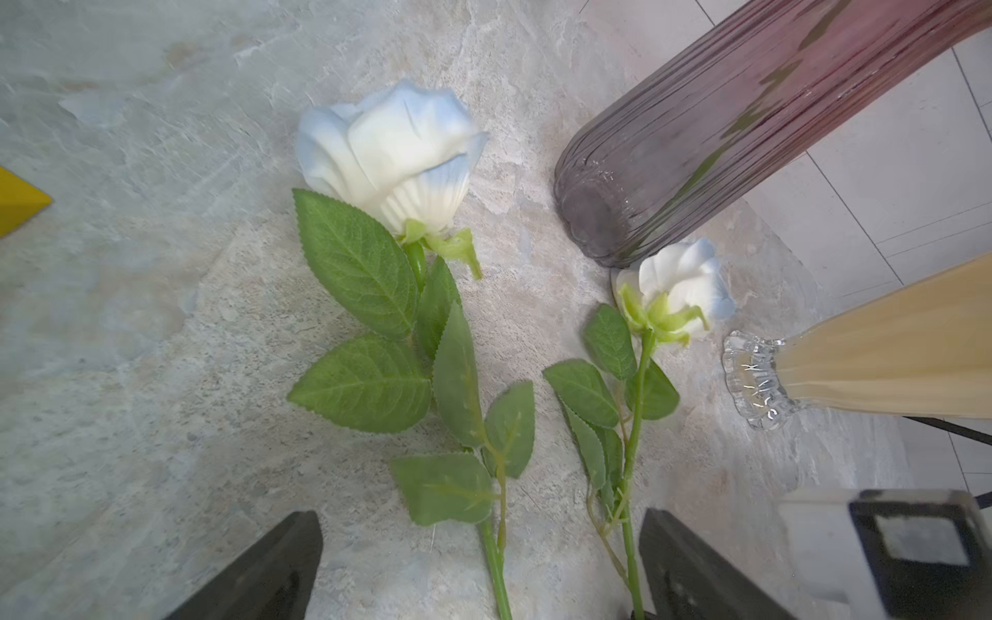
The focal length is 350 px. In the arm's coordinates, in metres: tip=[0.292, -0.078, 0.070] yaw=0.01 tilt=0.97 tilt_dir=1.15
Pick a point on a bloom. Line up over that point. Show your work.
Bloom: pixel (387, 153)
Spot straight below the gripper: (415, 505)
Offset right in the image ~ -0.036 m
Offset up in the image ~ 0.111 m
Image right, in the arm's axes = (cos(yaw), sin(yaw)) = (cos(0.01), sin(0.01)) = (1.000, 0.010)
Image up, in the arm's axes = (-sin(yaw), cos(yaw)) = (-0.010, 1.000)
Move = offset right * image right + offset up * image up = -0.036 * (1.000, 0.010) + 0.111 * (-0.010, 1.000) = (-0.037, 0.111) m
New position = tip + move = (0.292, -0.078) + (-0.037, 0.111) = (0.255, 0.033) m
Length of the move = sqrt((-0.037)**2 + 0.111**2) = 0.117 m
Already lined up (within 0.02 m)? 0.117 >= 0.02, so no
